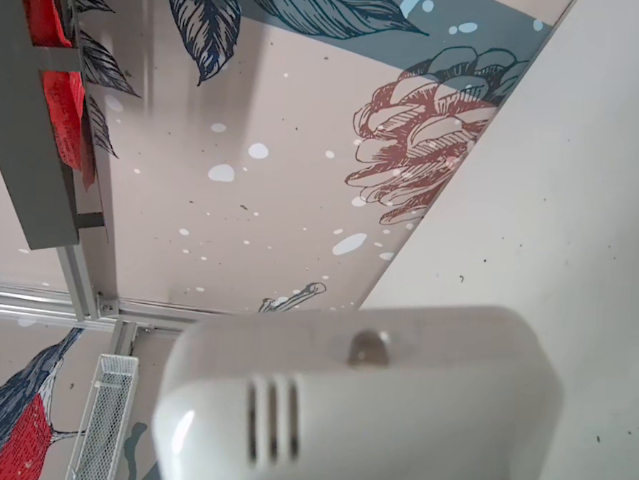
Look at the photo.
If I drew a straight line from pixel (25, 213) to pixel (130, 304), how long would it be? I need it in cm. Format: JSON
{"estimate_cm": 48.6}

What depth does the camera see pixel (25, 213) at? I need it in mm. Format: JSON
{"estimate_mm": 378}

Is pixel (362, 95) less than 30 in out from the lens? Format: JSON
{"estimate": true}

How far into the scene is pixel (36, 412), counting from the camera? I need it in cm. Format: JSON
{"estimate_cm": 75.2}

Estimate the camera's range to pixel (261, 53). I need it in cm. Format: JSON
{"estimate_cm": 46.5}

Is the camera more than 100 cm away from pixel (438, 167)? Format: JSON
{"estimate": false}

